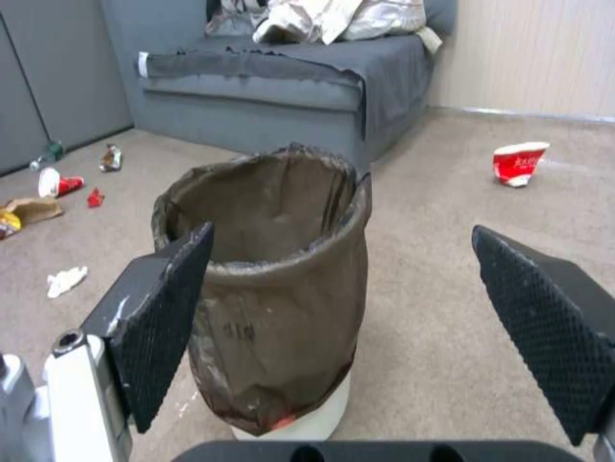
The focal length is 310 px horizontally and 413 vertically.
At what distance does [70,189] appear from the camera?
1.218m

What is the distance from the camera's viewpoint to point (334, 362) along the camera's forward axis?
13.95 inches

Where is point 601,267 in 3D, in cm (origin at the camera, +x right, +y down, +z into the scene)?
(58.2, 4.1, 62.2)

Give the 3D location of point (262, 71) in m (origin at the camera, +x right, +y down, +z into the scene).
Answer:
(-0.152, -0.427, 1.071)

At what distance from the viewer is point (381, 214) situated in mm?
862

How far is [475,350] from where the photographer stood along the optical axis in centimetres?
51.0

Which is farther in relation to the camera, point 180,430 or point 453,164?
point 453,164

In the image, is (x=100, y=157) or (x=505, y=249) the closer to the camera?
(x=505, y=249)

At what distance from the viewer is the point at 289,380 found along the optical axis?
0.329 metres

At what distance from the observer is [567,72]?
121.2cm

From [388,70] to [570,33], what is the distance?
0.779m

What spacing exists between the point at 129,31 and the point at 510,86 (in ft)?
5.777

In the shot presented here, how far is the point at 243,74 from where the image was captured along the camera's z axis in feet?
3.695

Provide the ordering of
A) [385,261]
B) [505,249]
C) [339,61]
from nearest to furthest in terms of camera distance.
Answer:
[505,249] < [385,261] < [339,61]

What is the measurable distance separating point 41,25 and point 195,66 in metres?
0.796

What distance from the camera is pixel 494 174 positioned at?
97.2 cm

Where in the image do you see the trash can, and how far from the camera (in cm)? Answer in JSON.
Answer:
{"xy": [276, 295], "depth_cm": 29.0}

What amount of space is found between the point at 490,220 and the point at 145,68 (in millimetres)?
1502
